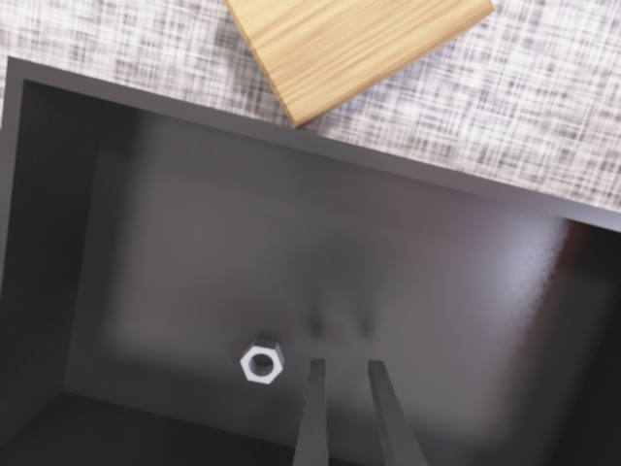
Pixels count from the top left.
1. Which of the tray @ 294,263 and the block @ 343,44 is the camera farther from?
The tray.
2. Please report the distance between the lens and point 86,296.
0.155 m.
3. Kindly provide the distance between the tray @ 294,263 and the nut @ 258,370.
0.041 m.
4. Tell me the distance between the block @ 343,44 and point 86,296.
0.121 m.
